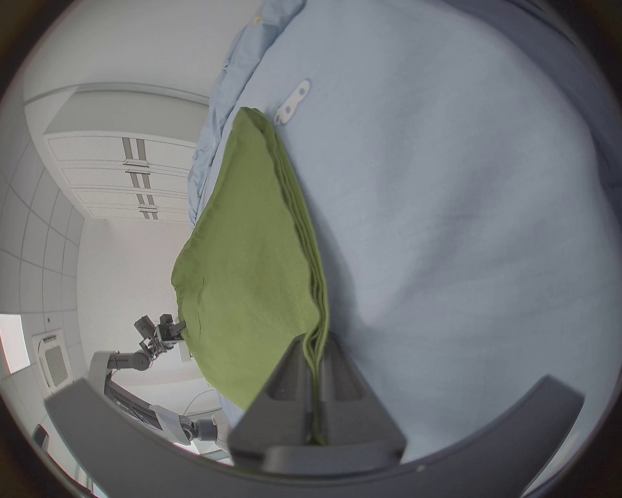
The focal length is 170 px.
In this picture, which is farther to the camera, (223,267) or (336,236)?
(223,267)

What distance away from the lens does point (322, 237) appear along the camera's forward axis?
0.270 feet

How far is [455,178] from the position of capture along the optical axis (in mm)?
38

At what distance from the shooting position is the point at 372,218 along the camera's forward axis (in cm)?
6.1

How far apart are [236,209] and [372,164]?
0.141 meters

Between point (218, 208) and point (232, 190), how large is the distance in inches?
1.90

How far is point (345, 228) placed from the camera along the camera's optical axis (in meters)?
0.071

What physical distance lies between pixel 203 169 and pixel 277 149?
69.1 centimetres

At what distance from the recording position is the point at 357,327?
0.217 ft

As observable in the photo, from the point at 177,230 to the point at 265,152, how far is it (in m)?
2.941

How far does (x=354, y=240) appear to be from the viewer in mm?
67

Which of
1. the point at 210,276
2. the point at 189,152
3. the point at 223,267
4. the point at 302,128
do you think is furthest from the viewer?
the point at 189,152

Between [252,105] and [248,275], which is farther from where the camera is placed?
[252,105]

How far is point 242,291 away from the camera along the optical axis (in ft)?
0.479

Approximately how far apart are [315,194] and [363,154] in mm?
32

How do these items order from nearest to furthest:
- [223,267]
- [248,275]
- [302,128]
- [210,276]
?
1. [302,128]
2. [248,275]
3. [223,267]
4. [210,276]

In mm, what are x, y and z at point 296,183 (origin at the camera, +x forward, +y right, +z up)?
(95, -8, 39)

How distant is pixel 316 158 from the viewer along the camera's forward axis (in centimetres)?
8.7

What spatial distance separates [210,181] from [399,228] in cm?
61.6

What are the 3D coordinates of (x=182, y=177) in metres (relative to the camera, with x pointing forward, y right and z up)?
(1.240, -1.171, 0.671)

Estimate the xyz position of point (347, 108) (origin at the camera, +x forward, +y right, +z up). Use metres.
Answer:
(0.070, 0.019, 0.073)

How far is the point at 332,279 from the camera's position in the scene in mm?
77

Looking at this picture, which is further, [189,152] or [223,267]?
[189,152]
